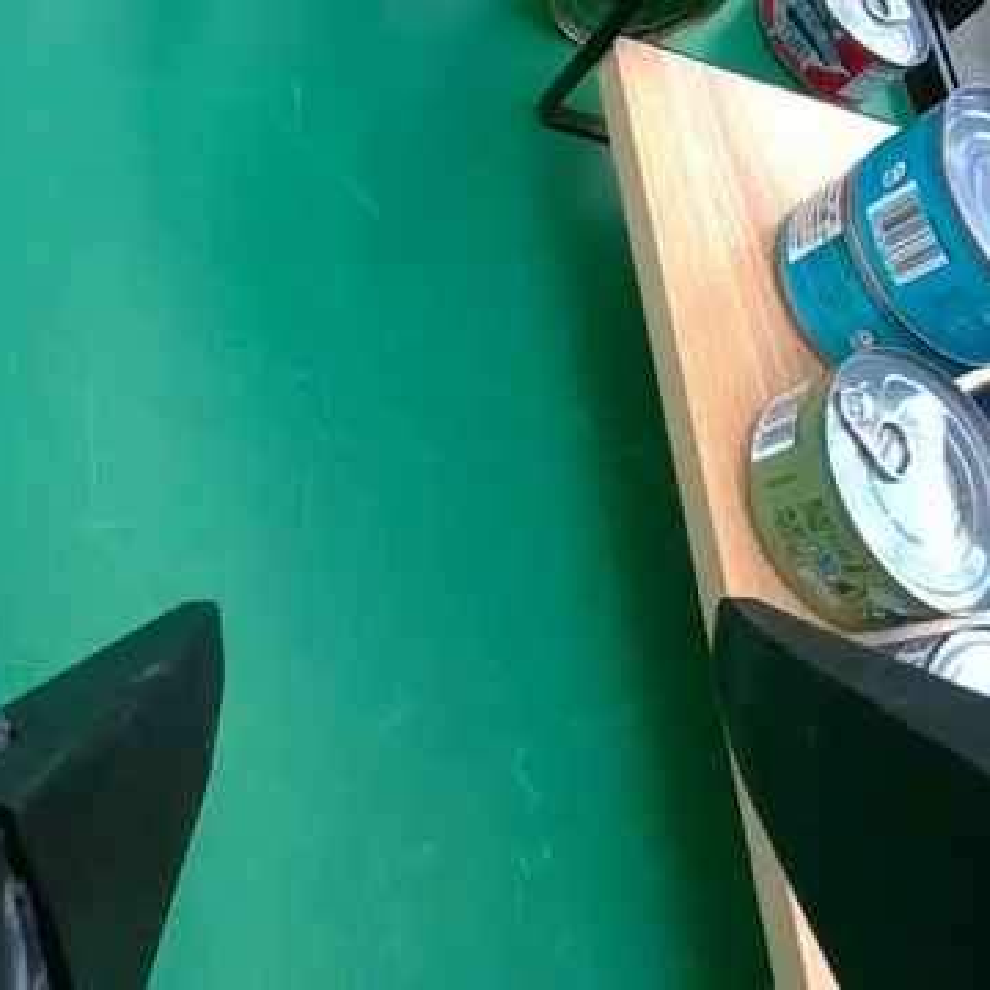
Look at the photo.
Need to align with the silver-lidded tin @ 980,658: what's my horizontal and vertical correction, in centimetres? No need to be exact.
Right 16 cm, then down 8 cm
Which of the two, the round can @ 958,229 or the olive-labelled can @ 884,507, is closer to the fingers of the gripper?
The olive-labelled can
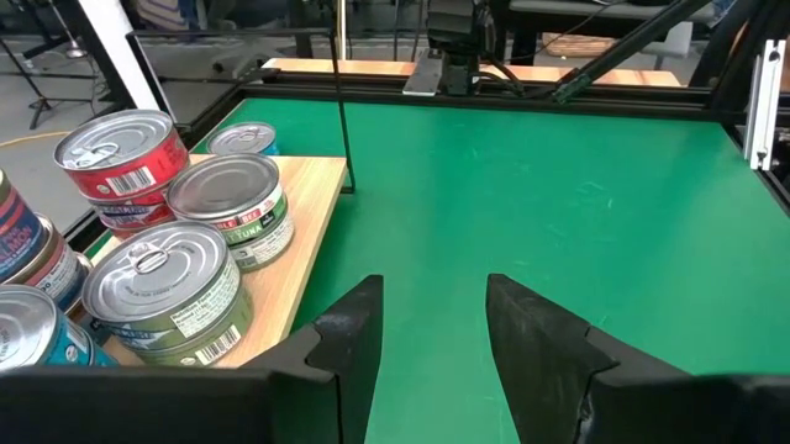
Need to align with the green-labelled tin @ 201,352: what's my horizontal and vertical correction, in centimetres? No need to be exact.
Left 14 cm, then down 11 cm
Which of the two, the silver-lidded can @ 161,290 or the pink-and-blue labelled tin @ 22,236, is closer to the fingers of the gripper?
The silver-lidded can
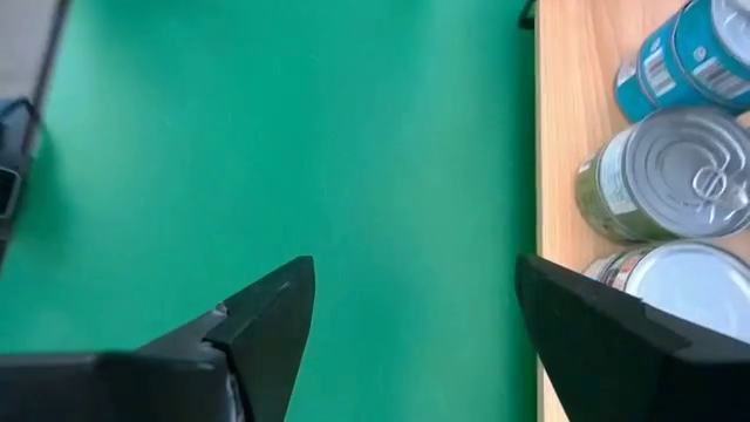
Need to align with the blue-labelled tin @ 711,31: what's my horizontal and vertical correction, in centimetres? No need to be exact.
Right 19 cm, then up 8 cm
